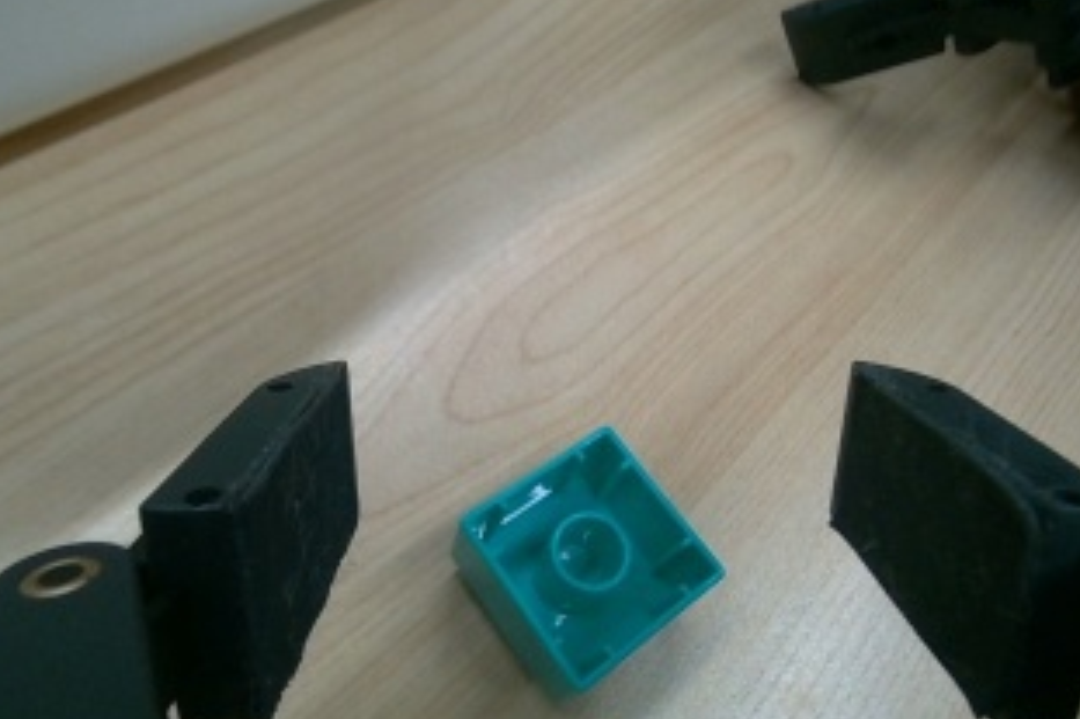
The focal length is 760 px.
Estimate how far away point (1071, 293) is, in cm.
20.4
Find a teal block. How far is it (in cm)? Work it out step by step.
Location: (581, 557)
Edge pixels: (518, 482), (643, 640)
Apparent span = sqrt((643 - 518)**2 + (640 - 482)**2) = 201 px
Physical span ~ 3.1 cm
Distance from the camera = focal length * physical span / apparent span = 760 * 3.1 / 201 = 11.7 cm
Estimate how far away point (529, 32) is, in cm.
21.4
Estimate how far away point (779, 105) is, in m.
0.219
